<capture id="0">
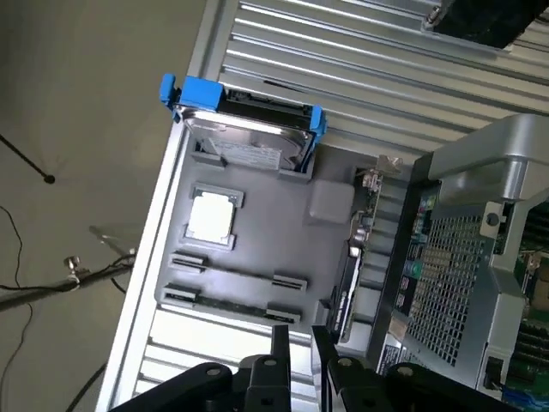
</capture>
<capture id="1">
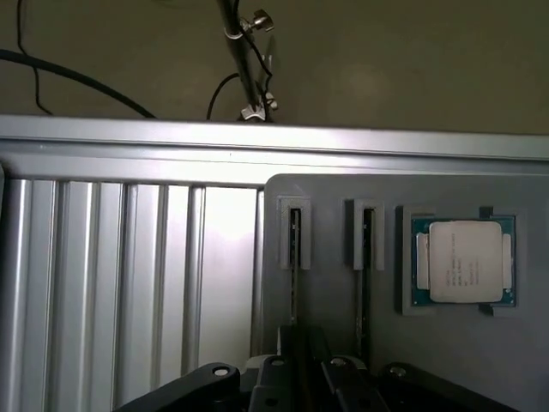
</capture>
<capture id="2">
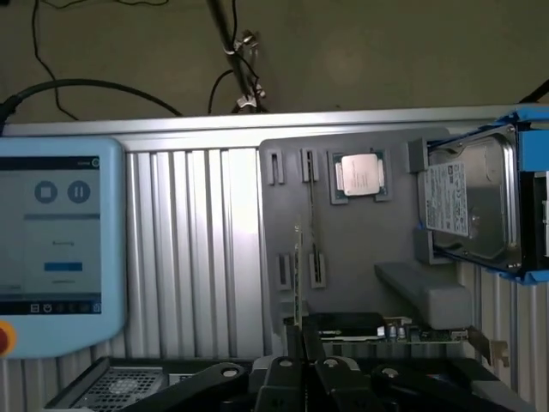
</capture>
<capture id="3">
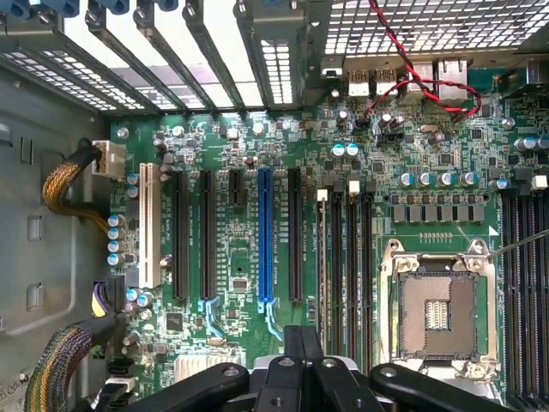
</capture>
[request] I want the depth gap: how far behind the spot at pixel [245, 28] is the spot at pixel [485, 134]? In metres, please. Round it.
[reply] 0.09 m
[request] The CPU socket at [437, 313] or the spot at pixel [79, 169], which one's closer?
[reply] The spot at pixel [79, 169]
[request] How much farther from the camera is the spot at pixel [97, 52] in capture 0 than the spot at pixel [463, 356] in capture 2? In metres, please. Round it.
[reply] 0.92 m
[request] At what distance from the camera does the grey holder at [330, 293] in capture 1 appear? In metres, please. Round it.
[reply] 0.19 m
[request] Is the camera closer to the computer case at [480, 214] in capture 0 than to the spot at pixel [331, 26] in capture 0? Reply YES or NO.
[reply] YES
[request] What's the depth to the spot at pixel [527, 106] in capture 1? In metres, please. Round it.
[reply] 1.05 m
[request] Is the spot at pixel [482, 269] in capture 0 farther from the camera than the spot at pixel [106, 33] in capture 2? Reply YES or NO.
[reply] NO
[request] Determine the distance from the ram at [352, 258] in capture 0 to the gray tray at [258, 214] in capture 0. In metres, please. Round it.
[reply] 0.12 m
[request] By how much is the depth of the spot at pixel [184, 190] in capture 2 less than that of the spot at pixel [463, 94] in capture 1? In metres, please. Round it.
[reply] 0.68 m
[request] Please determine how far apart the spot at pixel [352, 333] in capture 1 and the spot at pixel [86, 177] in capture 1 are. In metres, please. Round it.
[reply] 0.18 m
